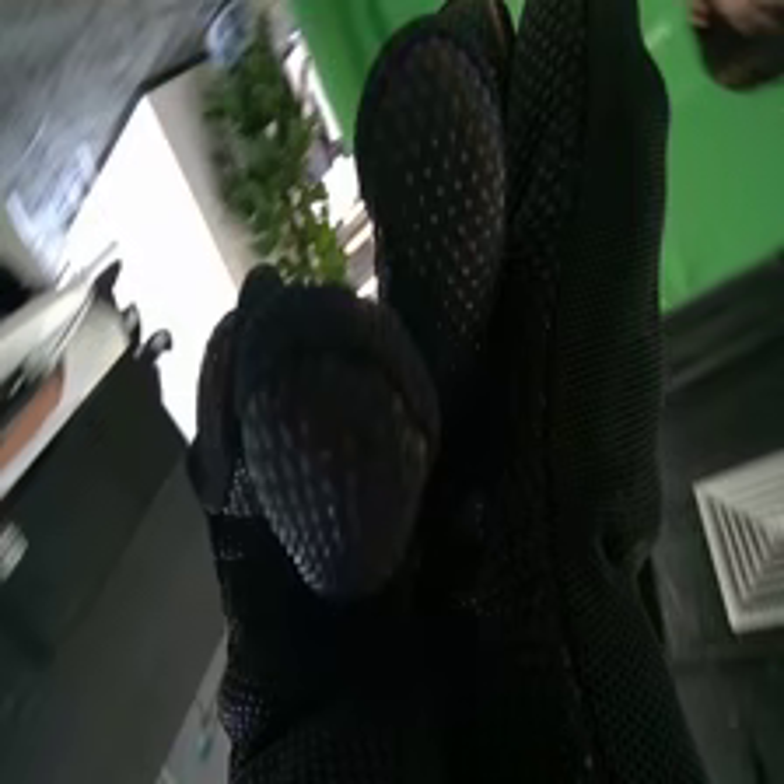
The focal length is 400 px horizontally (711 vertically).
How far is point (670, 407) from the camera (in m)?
2.93
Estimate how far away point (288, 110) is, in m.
2.81
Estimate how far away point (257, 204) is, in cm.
296.4
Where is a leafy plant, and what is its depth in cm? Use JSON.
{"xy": [281, 148], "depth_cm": 283.6}
